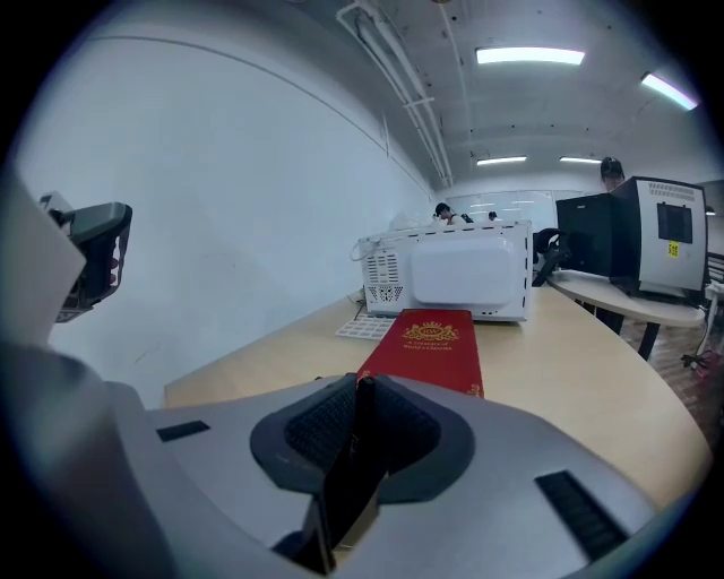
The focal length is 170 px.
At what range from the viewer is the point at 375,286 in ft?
1.73

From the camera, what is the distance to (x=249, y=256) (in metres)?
0.61

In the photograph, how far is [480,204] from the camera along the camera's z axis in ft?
13.52

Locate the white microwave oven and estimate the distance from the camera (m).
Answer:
(464,271), 0.359 m

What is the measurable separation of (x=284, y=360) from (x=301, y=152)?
3.456 feet

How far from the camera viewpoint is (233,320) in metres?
0.56

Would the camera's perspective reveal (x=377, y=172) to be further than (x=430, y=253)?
Yes

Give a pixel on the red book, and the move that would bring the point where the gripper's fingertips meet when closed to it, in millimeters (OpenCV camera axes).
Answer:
(436, 339), offset (137, 35, 186)

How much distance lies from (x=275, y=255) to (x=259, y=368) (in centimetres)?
52.9

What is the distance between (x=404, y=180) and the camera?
2236 millimetres

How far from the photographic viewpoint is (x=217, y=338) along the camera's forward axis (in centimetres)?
50.7

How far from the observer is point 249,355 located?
41.1 centimetres

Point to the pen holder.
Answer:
(339, 486)

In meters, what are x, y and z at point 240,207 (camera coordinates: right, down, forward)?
(-0.501, -0.341, 0.561)

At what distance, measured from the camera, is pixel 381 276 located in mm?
504

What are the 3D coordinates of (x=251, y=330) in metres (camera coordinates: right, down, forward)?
(-0.468, 0.162, 0.626)

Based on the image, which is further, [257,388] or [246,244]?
[246,244]

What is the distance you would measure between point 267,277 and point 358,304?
16.40 inches

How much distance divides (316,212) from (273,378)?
884 mm

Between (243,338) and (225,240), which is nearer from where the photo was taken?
(225,240)
